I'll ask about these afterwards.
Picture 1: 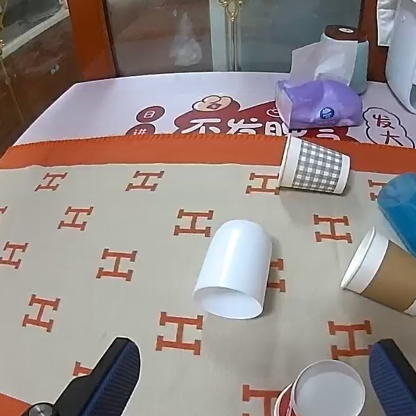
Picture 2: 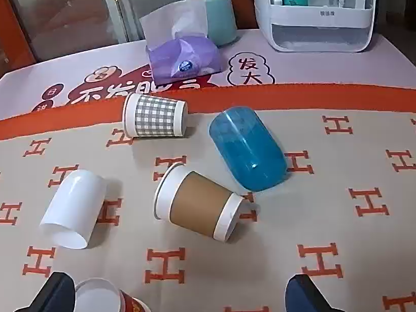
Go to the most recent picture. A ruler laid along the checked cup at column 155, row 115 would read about 9.6 centimeters.
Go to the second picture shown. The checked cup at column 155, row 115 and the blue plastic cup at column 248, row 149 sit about 15.4 centimeters from each other.
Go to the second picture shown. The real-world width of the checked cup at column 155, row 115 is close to 6.3 centimeters.
